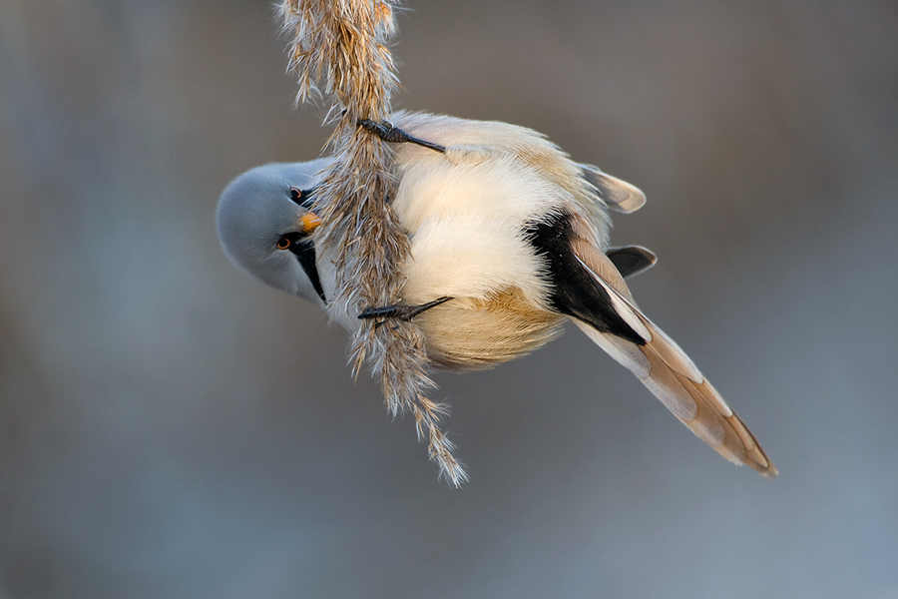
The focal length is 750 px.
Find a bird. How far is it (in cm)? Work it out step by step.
Position in the image: (487, 259)
Endpoints: (247, 171), (774, 466)
Apparent size = √((774 − 247)² + (466 − 171)²) = 604 px
True size ≈ 13.5 cm
Distance = focal length × true size / apparent size = 750 × 13.5 / 604 = 16.8 cm
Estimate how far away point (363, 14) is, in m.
0.14
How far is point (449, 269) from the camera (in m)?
0.16
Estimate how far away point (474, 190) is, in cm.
16.4
